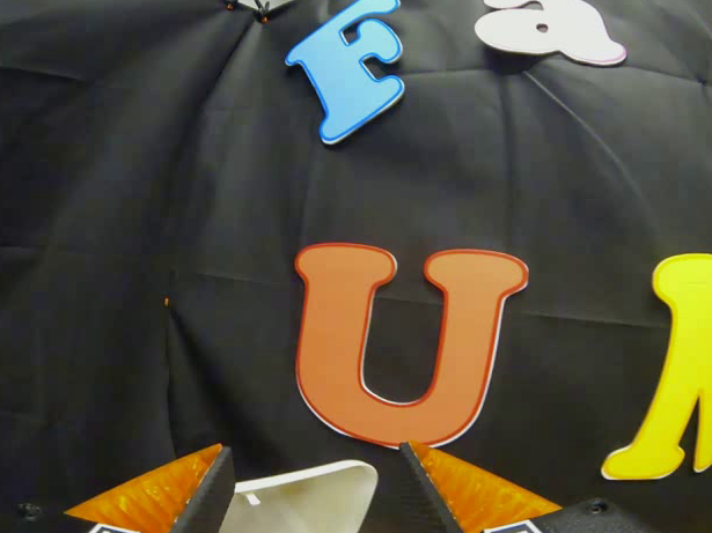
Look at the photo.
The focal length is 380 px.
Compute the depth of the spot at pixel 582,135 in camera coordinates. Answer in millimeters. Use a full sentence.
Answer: The camera sees the spot at pixel 582,135 at a depth of 367 millimeters.
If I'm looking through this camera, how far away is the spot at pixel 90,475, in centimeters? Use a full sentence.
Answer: From the lens, the spot at pixel 90,475 is about 45.7 centimeters away.
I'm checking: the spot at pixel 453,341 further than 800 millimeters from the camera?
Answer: nope
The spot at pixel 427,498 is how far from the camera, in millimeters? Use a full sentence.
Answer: The range from the camera to the spot at pixel 427,498 is 93 millimeters.
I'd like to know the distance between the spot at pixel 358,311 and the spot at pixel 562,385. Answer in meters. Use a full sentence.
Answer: The segment joining the spot at pixel 358,311 and the spot at pixel 562,385 has a length of 0.273 meters.
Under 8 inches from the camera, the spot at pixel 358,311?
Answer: nope
